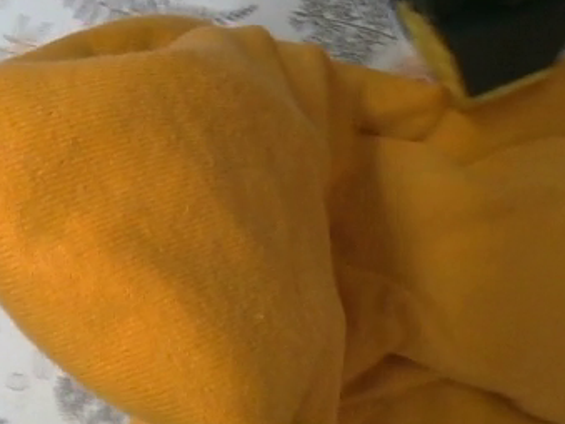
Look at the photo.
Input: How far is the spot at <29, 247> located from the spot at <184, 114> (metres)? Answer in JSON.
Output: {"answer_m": 0.026}
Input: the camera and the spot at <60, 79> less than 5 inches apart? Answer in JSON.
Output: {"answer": true}
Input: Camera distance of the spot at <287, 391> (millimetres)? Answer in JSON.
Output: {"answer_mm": 82}
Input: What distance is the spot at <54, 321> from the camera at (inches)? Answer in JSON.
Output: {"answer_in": 2.7}
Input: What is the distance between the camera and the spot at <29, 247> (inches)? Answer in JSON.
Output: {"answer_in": 2.6}
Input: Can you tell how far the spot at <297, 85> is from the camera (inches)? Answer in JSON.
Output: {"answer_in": 8.1}
